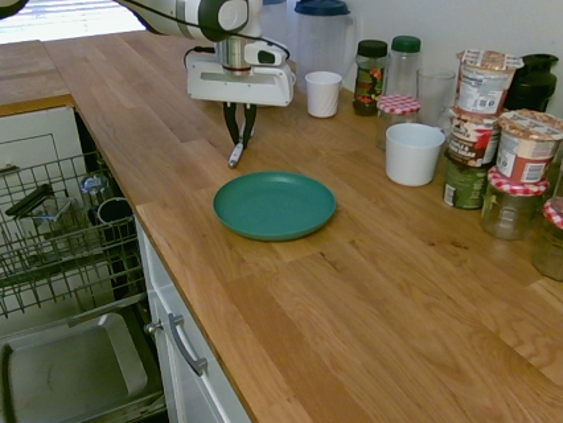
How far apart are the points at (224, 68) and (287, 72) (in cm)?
11.6
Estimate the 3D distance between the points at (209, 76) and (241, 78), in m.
0.061
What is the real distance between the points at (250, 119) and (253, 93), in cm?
5.7
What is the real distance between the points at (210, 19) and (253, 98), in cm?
19.9
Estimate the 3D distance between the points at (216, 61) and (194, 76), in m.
0.052
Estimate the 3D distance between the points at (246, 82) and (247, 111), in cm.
5.9
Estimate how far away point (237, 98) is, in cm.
95.6
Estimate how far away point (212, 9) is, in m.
0.770
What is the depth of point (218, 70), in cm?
93.5
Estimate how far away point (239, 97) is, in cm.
95.3
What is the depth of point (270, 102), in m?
0.945
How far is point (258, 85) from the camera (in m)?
0.932
